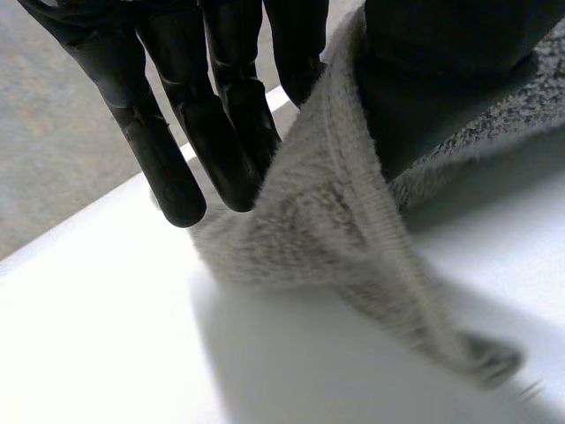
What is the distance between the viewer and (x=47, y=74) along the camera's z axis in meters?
0.535

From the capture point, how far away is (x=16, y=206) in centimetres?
56.3

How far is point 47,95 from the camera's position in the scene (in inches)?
21.33

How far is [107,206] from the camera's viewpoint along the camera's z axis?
50.8 cm

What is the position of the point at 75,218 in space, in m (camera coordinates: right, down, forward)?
(-0.331, 0.006, 0.548)

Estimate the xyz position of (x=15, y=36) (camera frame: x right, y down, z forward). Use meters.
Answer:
(-0.395, -0.263, 0.508)

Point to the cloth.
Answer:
(345, 221)

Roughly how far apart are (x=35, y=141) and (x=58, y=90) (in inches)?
3.54

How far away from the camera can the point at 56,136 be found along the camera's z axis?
56.1 cm

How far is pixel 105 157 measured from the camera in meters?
0.598

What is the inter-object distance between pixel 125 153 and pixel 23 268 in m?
0.254

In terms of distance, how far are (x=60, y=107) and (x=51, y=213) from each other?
178 millimetres

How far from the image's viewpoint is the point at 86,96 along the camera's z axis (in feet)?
1.849

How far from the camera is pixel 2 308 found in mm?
326
